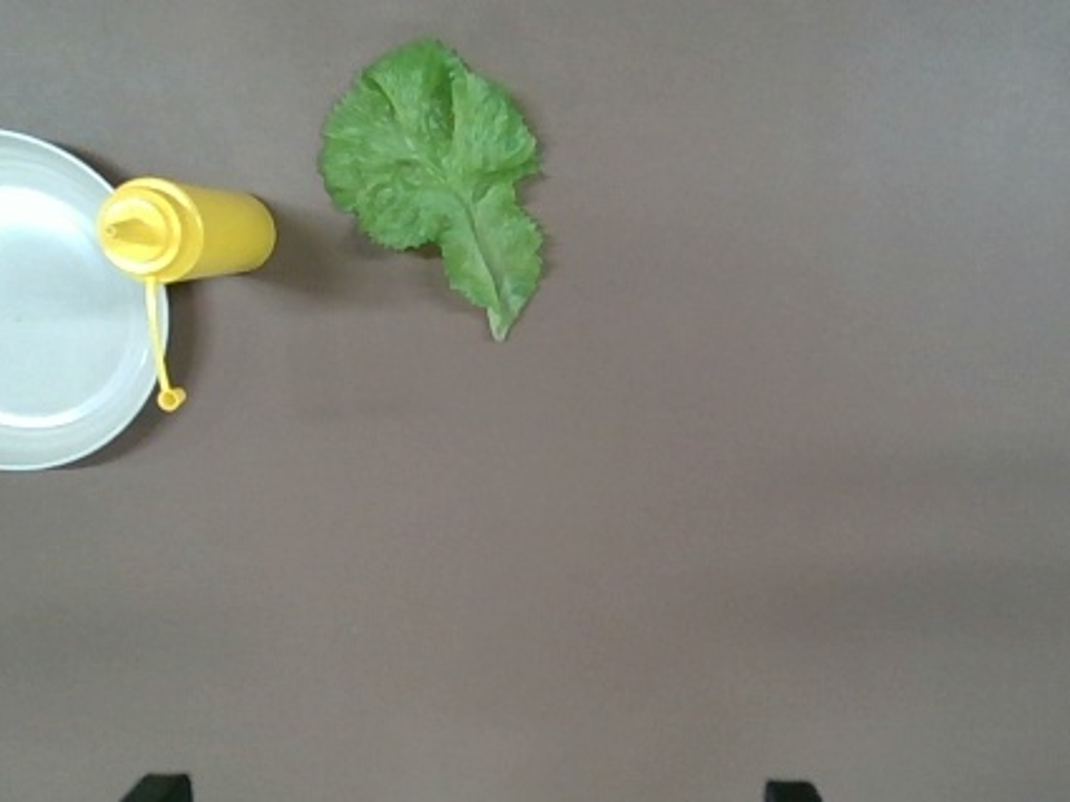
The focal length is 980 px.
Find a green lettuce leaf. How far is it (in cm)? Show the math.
Location: (430, 149)
Endpoints: (346, 91), (539, 244)
Size in pixels = √((539 - 346)² + (244 - 91)²) = 246 px
Real size ≈ 14.2 cm
Depth = focal length · real size / size in pixels = 980 · 14.2 / 246 = 56.6 cm
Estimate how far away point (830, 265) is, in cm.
58.7
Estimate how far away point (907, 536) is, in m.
0.63
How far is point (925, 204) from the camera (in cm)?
57.8
